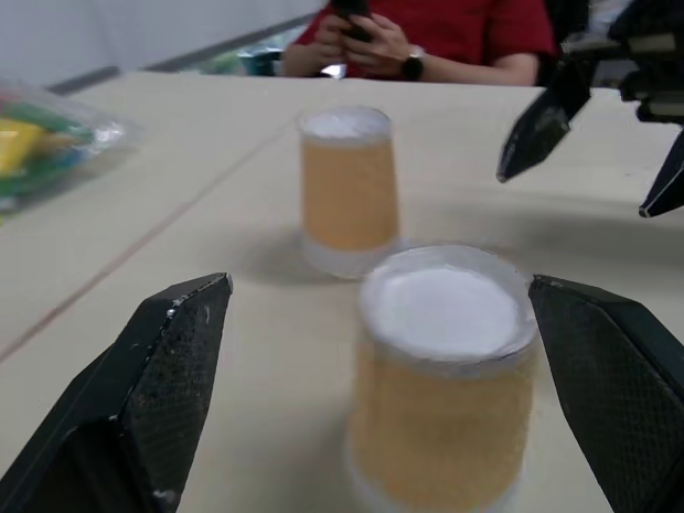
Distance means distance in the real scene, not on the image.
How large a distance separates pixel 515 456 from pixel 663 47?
0.184 m

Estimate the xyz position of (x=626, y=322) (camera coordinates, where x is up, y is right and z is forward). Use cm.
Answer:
(-1.1, 4.7, 7.1)

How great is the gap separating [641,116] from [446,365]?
7.52 inches

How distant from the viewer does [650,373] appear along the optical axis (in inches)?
2.47

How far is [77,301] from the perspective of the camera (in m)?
0.270

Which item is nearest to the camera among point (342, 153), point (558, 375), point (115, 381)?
point (115, 381)

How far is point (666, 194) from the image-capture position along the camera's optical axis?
0.172m

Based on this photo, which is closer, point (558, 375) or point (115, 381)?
point (115, 381)

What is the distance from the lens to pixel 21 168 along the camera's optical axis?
0.341 meters

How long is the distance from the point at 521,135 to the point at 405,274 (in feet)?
0.425

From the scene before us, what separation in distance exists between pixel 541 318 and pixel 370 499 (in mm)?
102

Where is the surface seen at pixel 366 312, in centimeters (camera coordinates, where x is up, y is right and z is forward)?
(-1.7, 0.8, 13.3)

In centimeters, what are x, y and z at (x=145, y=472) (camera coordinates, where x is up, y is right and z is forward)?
(-3.1, -2.8, 6.1)

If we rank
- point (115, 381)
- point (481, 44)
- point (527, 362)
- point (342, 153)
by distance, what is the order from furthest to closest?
point (481, 44) > point (342, 153) > point (527, 362) > point (115, 381)

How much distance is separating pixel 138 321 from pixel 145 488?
0.98 inches

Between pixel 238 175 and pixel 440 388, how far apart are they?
32.6 cm

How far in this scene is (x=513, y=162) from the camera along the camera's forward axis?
0.230 m

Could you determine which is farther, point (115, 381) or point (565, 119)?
point (565, 119)

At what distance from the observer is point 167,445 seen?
2.64 inches

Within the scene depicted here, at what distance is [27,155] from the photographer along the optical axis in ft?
1.132

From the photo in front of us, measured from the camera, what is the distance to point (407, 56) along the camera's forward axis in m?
0.828

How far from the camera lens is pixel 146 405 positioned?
0.203 feet

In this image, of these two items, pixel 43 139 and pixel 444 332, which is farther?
pixel 43 139
